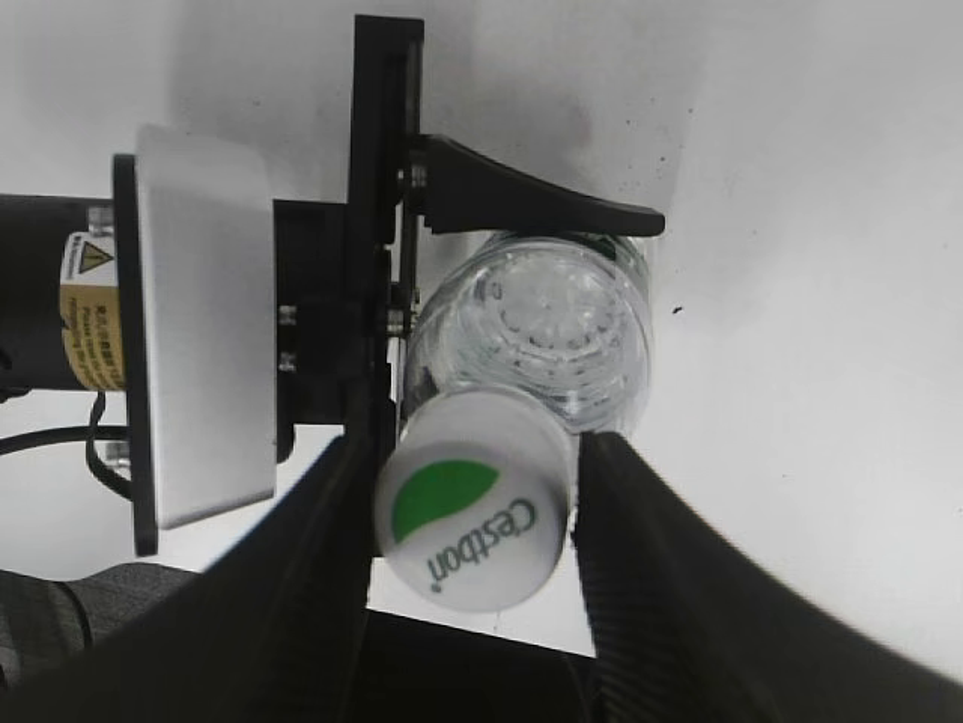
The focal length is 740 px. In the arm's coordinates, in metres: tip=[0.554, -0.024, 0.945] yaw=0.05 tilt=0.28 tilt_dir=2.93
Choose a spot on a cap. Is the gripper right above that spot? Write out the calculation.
Cap: at (474, 520)
Going straight down, the gripper lands at: (478, 488)
Offset right in the image ~ 0.002 m
Offset up in the image ~ 0.000 m
Image right, in the arm's axes = (cos(yaw), sin(yaw)) = (cos(0.05), sin(0.05)) = (0.999, 0.050)
Image up, in the arm's axes = (-sin(yaw), cos(yaw)) = (-0.050, 0.999)
Move = offset right * image right + offset up * image up = 0.002 * (0.999, 0.050) + 0.000 * (-0.050, 0.999) = (0.002, 0.000) m
New position = tip + move = (0.554, -0.024) + (0.002, 0.000) = (0.556, -0.024) m
Distance to move = sqrt(0.002**2 + 0.000**2) = 0.002 m
Lined up (within 0.02 m)? 0.002 < 0.02, so yes
